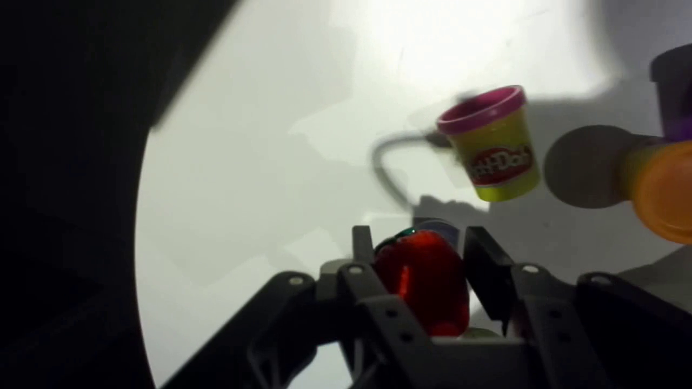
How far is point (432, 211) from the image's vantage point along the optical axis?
0.936 ft

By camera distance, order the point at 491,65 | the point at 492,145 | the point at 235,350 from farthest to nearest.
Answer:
the point at 491,65 → the point at 492,145 → the point at 235,350

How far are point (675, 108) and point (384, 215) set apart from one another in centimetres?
18.5

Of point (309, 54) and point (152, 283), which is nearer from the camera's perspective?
point (309, 54)

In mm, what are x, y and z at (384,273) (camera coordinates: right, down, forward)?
(14, 29, 149)

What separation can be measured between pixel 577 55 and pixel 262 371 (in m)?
0.239

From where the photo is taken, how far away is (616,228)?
0.819 feet

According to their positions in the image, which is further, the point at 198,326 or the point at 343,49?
the point at 198,326

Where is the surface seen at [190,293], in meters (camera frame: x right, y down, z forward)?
(-0.156, 0.095, 0.393)

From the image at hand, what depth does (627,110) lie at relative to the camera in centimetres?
23.0

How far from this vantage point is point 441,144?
0.881 ft

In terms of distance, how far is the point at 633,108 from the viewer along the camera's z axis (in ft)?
0.750

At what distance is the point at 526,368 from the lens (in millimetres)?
88

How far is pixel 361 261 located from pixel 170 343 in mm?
379

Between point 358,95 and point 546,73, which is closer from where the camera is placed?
point 546,73

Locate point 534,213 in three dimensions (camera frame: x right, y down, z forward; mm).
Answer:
(124, 10, 263)

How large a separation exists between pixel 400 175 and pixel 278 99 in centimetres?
10.7

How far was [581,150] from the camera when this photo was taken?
0.244m

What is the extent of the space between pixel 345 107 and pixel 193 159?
0.478ft

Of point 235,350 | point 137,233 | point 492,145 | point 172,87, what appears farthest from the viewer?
point 137,233

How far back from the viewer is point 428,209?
286 mm

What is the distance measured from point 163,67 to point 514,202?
0.287 metres

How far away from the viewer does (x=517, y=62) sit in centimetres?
23.9
